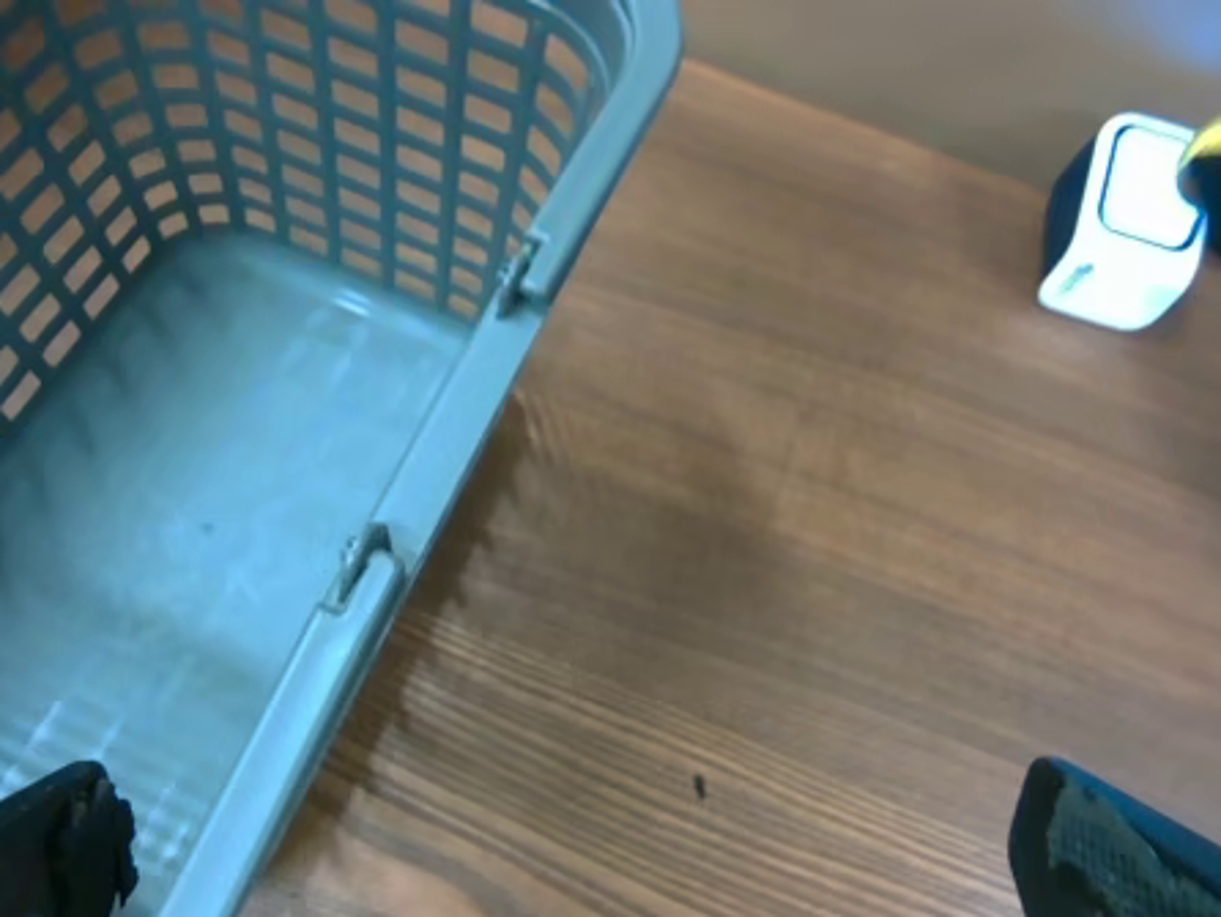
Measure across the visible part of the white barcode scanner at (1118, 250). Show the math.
Real span ~ 14.6 cm
Edges: (1100, 325), (1152, 118)
Apparent span = sqrt((1152 - 1100)**2 + (325 - 118)**2) = 213 px
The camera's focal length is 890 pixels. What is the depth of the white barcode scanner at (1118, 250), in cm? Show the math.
Distance from the camera = focal length * real span / apparent span = 890 * 14.6 / 213 = 61.0 cm
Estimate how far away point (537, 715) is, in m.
0.489
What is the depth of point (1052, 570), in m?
0.567
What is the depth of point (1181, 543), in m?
0.588
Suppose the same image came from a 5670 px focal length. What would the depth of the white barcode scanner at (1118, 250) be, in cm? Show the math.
Distance from the camera = focal length * real span / apparent span = 5670 * 14.6 / 213 = 388.6 cm
